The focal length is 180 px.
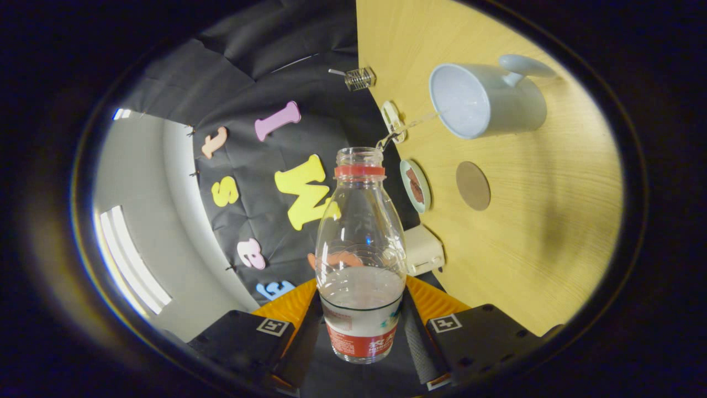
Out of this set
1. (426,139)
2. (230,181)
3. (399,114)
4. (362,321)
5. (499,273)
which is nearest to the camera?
(362,321)

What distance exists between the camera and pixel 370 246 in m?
0.093

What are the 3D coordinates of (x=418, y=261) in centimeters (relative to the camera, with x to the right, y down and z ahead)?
(20.0, 21.0, 54.8)

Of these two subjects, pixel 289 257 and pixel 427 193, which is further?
pixel 289 257

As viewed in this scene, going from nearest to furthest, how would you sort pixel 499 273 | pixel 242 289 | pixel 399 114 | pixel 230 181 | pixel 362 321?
1. pixel 362 321
2. pixel 499 273
3. pixel 399 114
4. pixel 230 181
5. pixel 242 289

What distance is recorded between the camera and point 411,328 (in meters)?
0.074

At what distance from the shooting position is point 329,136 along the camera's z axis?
0.793m

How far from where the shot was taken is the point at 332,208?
10.2cm

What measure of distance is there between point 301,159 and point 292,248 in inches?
22.31

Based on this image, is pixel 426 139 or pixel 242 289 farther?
pixel 242 289

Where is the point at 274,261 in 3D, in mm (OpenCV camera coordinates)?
(-527, 399, 1010)

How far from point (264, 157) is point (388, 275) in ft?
3.264

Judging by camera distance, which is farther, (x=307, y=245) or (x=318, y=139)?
(x=307, y=245)

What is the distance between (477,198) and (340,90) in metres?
0.853

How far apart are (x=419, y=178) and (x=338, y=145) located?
1.497 feet

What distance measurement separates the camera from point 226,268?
3.871ft

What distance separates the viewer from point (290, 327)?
64mm

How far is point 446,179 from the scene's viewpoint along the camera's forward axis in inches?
15.08

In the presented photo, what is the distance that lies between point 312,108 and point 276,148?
307 millimetres

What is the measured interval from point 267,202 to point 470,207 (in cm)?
95.2

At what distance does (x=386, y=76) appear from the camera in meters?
0.400

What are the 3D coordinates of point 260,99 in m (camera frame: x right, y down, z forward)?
(-0.578, -0.724, 0.770)

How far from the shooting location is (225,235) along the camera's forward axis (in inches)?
40.23
